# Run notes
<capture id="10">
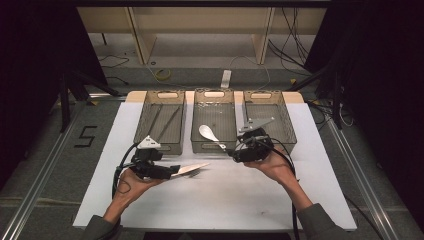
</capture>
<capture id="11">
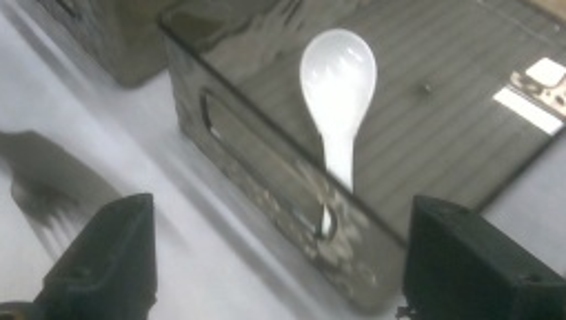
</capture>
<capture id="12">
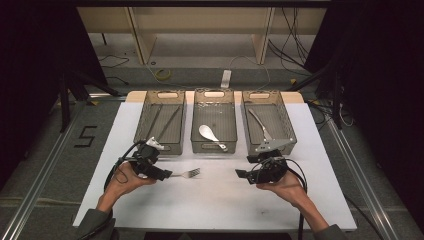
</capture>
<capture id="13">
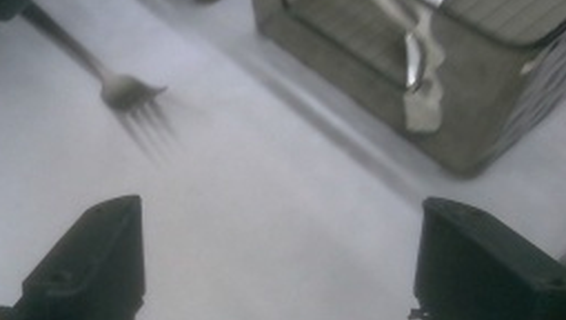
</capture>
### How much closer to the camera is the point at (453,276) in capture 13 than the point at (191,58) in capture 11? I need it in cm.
11.2 cm

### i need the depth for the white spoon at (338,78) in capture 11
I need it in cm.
27.7 cm

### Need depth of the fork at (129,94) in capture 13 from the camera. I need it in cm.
26.5 cm

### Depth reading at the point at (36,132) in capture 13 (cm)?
25.4 cm

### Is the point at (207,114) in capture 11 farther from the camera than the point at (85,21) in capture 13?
No

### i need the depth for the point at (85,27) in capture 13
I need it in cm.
30.2 cm

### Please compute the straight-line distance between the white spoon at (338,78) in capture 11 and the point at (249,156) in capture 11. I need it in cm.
8.2 cm

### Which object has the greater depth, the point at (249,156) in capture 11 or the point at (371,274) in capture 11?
The point at (249,156) in capture 11

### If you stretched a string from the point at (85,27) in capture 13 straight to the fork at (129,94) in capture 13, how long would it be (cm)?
7.3 cm

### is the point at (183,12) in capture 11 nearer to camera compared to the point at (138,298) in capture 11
No

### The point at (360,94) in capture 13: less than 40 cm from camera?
Yes

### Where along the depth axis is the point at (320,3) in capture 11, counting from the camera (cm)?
30.0 cm

